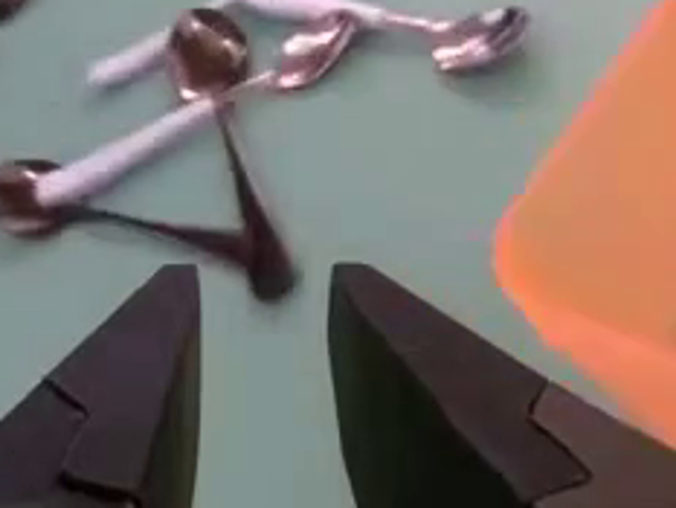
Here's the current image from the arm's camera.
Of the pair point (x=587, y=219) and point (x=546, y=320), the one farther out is point (x=587, y=219).
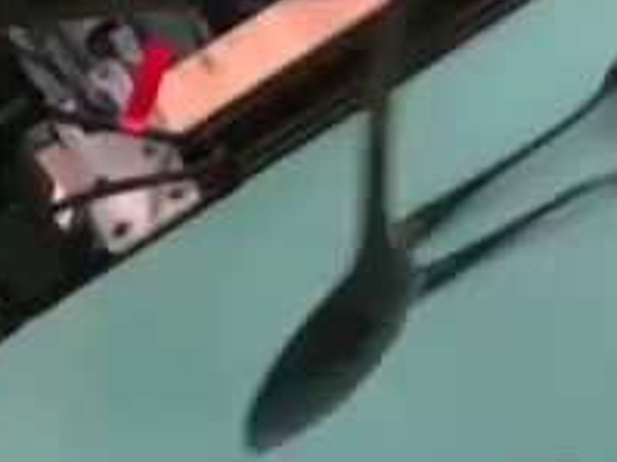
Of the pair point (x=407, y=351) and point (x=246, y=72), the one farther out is point (x=246, y=72).
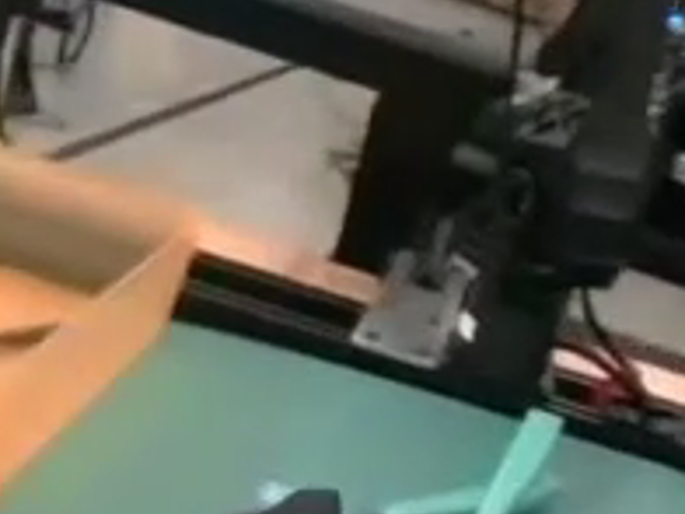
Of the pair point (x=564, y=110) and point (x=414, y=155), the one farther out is point (x=414, y=155).
